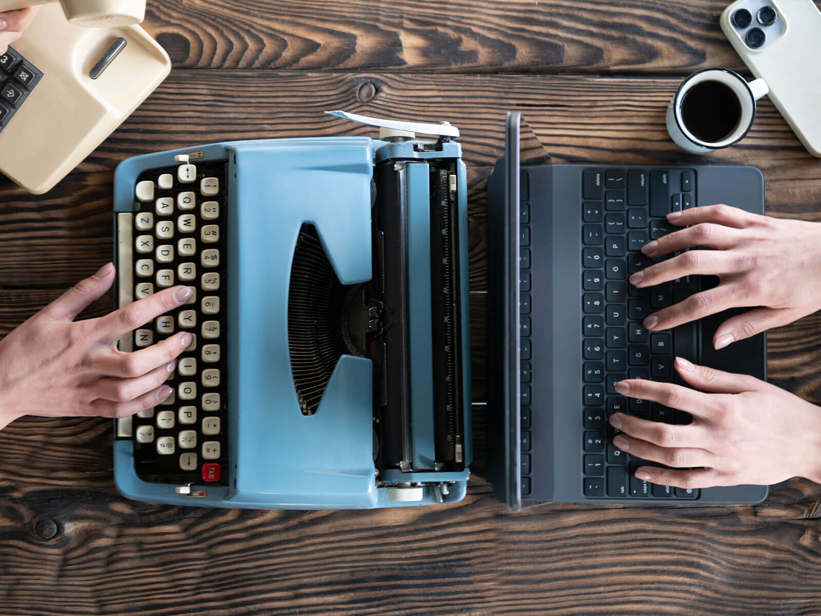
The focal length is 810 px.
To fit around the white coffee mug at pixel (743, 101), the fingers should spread 7 centimeters.
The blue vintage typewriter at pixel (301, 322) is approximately 31 centimeters in width.
